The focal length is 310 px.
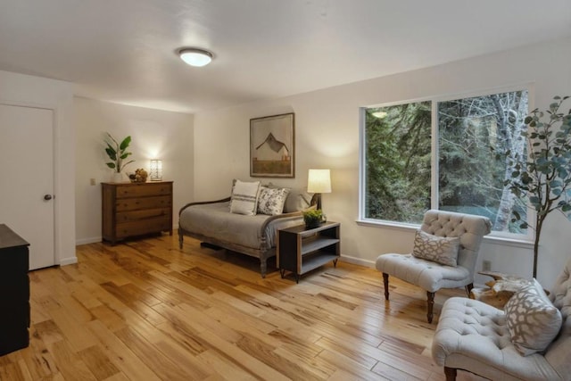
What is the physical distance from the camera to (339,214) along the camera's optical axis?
4.14m

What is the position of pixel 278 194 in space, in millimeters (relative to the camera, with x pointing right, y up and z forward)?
(-93, -62, 4344)

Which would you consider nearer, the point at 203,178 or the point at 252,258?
the point at 252,258

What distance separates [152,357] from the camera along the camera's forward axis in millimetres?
2039

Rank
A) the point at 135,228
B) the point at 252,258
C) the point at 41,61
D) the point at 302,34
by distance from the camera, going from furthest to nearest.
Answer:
the point at 135,228 > the point at 252,258 > the point at 41,61 > the point at 302,34

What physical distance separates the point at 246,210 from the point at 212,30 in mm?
2370

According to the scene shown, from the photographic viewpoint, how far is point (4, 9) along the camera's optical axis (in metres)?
2.14

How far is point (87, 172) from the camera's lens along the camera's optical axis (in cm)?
502

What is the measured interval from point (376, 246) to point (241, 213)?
71.4 inches

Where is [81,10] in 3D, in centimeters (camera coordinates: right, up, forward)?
(-141, 124, 215)

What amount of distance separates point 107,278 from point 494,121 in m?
4.39

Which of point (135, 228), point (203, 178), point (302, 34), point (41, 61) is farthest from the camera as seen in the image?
point (203, 178)

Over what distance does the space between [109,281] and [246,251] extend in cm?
151

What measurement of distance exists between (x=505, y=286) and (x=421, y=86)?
2.16 m

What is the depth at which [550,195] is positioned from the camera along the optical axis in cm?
267

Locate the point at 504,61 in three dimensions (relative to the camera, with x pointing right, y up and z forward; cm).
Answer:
(204, 121, 291)

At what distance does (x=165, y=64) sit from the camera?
326 cm

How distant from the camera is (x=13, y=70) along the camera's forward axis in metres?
3.43

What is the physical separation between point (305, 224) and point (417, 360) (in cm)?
194

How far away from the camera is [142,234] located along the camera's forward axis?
17.0 ft

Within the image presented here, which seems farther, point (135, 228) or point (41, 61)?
point (135, 228)

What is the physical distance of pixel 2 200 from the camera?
3490 millimetres

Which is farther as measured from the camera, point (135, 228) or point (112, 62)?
point (135, 228)
